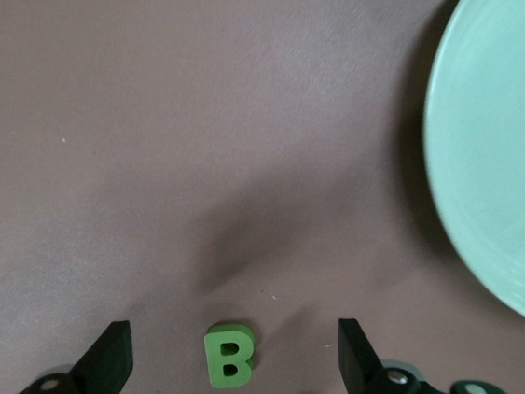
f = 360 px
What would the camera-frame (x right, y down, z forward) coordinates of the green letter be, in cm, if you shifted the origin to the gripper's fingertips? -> (-0.5, 1.9, 2.8)
